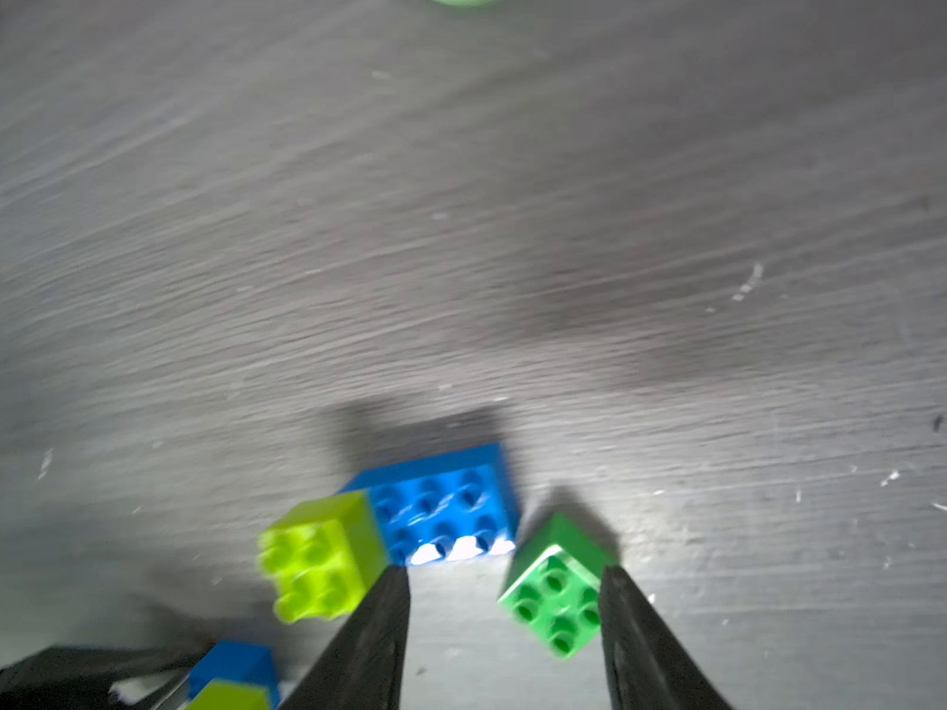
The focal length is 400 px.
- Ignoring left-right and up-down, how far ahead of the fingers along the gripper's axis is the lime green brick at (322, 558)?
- about 2.6 cm
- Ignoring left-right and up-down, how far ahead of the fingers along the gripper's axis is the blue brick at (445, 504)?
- about 4.2 cm
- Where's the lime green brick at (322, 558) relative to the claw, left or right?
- left
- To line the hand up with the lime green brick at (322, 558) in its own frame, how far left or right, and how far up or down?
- left: 6.4 cm, down: 2.5 cm
